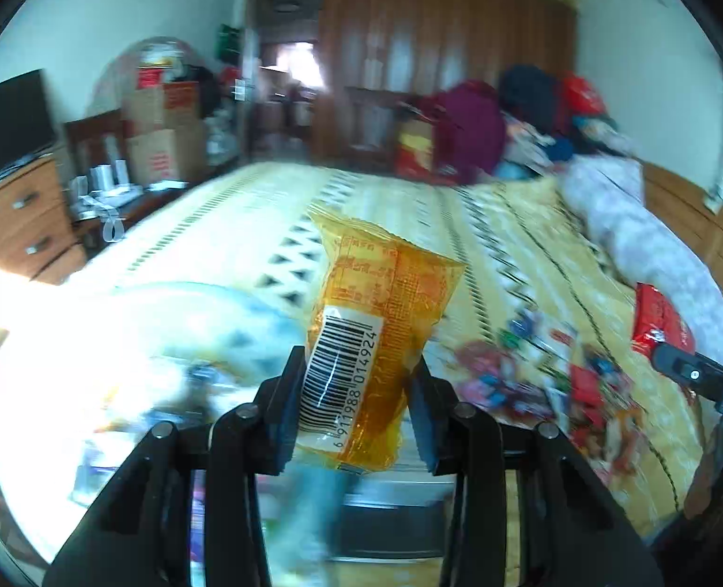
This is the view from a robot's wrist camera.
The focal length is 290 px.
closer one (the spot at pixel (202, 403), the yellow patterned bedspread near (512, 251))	the spot at pixel (202, 403)
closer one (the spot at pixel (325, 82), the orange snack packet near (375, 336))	the orange snack packet near (375, 336)
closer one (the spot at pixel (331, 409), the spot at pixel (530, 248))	the spot at pixel (331, 409)
